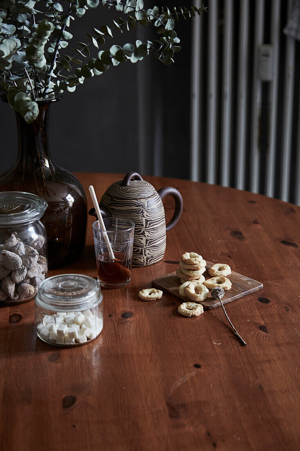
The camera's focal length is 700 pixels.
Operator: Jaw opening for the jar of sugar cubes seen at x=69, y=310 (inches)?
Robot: about 4.2 in
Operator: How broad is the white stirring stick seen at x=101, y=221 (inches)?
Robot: about 0.3 in
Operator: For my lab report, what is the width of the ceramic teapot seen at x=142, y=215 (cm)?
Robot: about 16.3 cm
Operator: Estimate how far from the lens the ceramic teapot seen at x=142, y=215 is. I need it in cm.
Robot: about 129.1 cm
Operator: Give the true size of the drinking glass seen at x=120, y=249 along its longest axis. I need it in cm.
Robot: about 12.3 cm
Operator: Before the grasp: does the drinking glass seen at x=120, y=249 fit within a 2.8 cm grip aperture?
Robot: no
